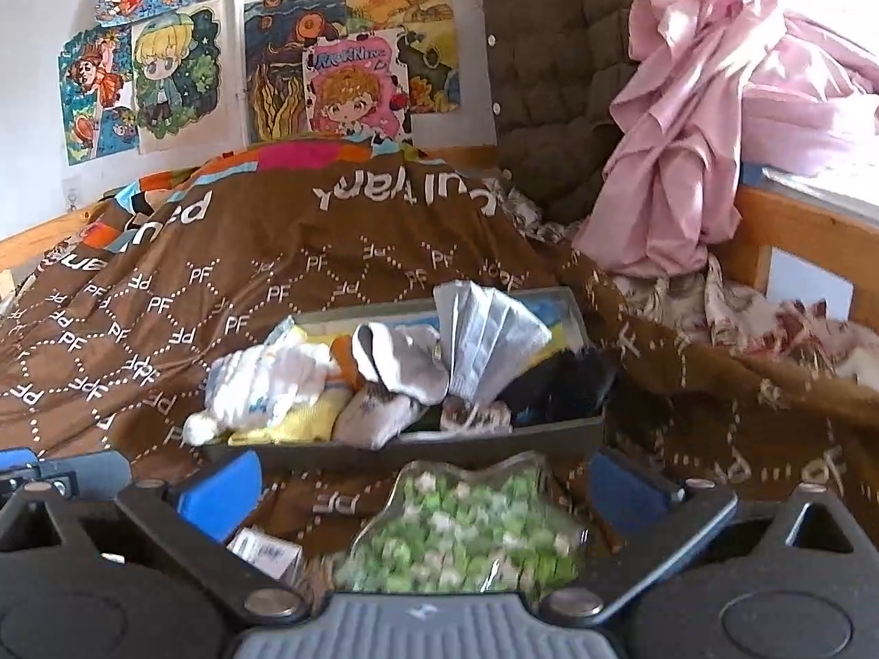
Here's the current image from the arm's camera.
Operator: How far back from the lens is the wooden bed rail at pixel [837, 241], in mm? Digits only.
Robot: 354
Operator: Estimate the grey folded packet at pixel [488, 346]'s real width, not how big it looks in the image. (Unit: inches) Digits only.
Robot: 3.6
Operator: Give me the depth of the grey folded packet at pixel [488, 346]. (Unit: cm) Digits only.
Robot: 42.2
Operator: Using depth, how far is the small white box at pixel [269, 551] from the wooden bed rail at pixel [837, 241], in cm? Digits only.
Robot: 53.6
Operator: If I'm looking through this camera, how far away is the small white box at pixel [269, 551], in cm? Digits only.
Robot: 32.2
